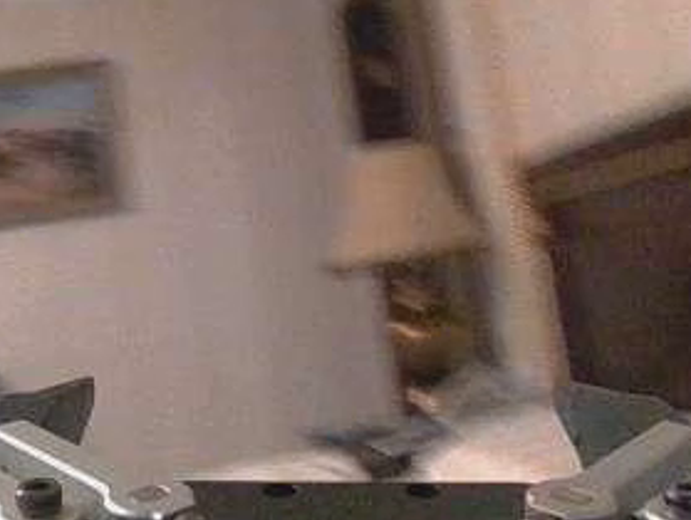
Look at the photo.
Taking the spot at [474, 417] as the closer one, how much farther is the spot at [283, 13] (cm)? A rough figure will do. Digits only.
162
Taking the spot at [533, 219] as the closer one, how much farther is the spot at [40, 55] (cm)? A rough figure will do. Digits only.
139
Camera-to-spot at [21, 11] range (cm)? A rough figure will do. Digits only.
364
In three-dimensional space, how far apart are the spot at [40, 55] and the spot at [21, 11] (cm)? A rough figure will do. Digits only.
19
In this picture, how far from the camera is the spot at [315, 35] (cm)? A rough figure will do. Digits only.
389
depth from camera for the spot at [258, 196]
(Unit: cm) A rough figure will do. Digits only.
380
